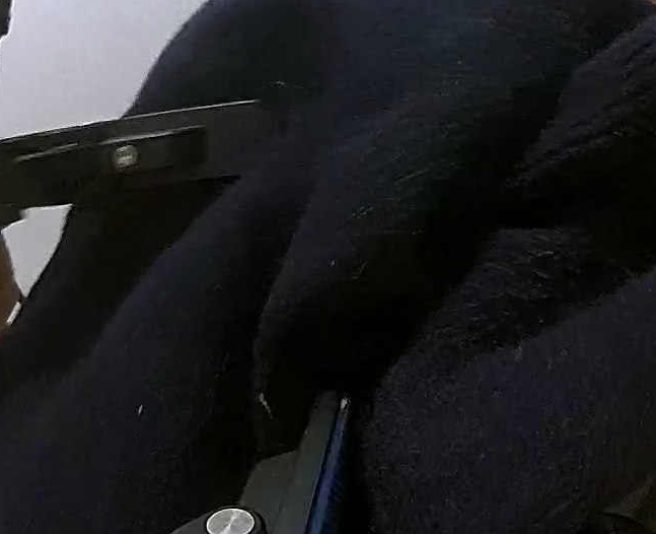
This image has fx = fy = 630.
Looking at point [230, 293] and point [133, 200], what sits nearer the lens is point [230, 293].
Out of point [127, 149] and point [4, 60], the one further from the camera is point [4, 60].
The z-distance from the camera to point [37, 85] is 177cm.
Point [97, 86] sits 182cm from the camera.
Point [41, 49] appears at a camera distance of 173cm.
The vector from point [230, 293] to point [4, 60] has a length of 200cm.
